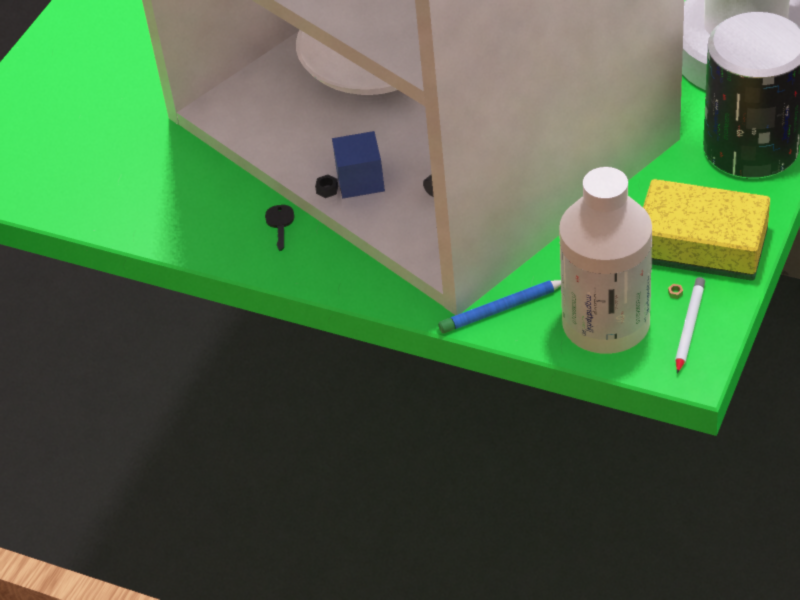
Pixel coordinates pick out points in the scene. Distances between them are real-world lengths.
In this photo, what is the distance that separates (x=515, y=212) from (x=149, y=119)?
1.175 feet

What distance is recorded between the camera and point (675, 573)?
1974 mm

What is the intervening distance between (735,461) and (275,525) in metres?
0.497

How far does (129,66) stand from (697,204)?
515 millimetres

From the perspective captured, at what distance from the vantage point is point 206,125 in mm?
1559

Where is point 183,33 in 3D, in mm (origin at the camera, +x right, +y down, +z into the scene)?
(-172, -212, 1532)

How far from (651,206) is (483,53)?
0.224 meters

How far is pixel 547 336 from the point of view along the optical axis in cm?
139.2

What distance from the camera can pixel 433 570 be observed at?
2.001 m

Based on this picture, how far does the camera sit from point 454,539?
202.6cm

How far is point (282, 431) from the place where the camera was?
2.145 metres

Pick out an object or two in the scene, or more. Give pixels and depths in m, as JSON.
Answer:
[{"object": "bottle", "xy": [605, 265], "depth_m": 1.310}, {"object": "pen", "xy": [498, 306], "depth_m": 1.405}]

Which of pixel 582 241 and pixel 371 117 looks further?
pixel 371 117

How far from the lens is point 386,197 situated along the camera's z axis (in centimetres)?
148.5

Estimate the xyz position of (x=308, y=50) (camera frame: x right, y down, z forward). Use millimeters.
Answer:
(-75, -205, 1585)

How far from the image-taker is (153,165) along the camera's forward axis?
5.090 feet

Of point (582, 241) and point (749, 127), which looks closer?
point (582, 241)

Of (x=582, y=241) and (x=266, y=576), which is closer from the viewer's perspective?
(x=582, y=241)
